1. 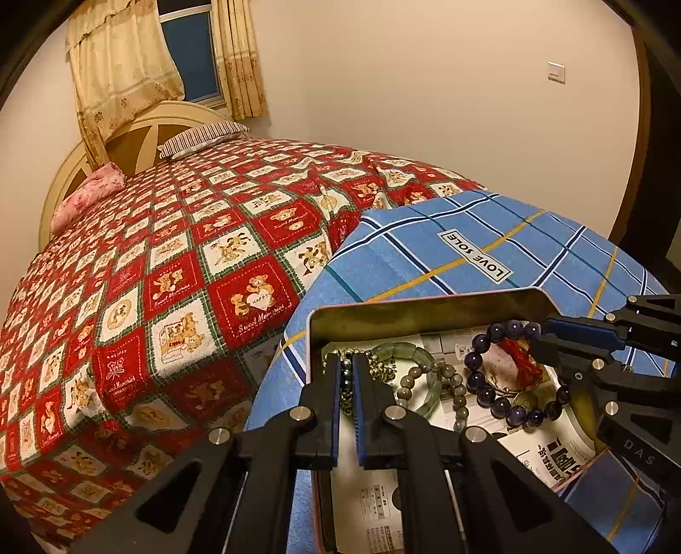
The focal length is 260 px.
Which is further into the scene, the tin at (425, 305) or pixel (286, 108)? The more distant is pixel (286, 108).
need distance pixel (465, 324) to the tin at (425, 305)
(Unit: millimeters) Roughly 53 mm.
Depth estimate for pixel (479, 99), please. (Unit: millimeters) Roughly 914 mm.
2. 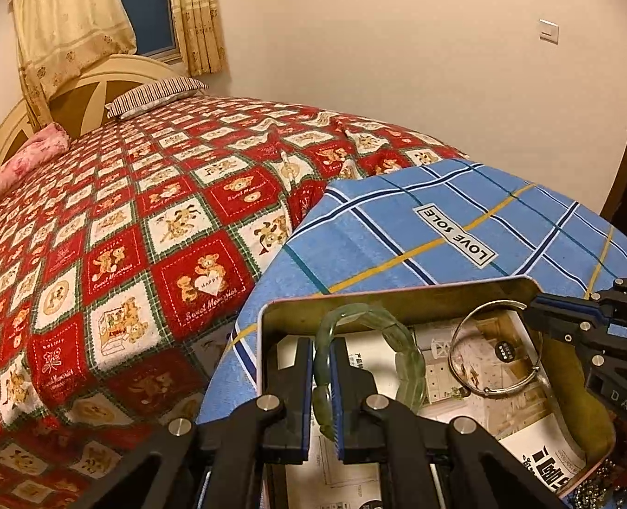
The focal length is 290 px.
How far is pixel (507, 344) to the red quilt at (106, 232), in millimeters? ~465 mm
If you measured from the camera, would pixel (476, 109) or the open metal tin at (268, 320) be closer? The open metal tin at (268, 320) is closer.
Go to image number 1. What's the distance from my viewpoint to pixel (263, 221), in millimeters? Around 371 mm.
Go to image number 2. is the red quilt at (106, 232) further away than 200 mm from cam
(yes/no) Yes
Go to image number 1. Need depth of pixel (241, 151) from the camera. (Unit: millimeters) About 961 mm.
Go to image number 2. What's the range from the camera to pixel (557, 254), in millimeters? 242 mm from the camera.
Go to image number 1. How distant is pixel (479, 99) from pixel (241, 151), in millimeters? 1191 mm or so.
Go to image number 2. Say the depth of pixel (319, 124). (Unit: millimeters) Looks like 580 mm.
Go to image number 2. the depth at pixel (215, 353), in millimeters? Somewhere near 272 mm.
